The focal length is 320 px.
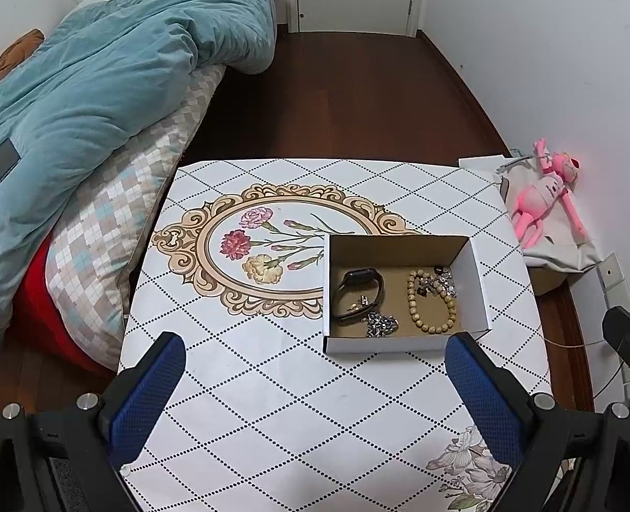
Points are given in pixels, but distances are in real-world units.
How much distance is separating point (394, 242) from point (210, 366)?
25.7 cm

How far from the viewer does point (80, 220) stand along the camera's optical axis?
1.290 ft

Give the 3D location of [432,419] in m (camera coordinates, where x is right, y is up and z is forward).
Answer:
(0.132, -0.185, 0.305)

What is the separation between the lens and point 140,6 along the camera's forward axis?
0.75 m

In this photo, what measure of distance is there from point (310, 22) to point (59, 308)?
2210 mm

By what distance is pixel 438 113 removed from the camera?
130.6 centimetres

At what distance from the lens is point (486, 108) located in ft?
3.84

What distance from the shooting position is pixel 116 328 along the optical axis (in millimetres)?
387

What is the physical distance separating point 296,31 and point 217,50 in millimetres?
1575

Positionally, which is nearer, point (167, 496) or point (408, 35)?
point (167, 496)

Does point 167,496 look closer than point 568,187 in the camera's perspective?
Yes

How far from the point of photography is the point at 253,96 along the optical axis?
1.36m

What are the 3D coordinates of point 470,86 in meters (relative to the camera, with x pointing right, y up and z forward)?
(0.783, 0.836, 1.280)

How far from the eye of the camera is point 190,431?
298 millimetres

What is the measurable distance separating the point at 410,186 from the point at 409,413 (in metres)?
0.33

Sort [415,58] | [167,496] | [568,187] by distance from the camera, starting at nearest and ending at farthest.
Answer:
[167,496]
[568,187]
[415,58]

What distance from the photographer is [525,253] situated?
24.72 inches
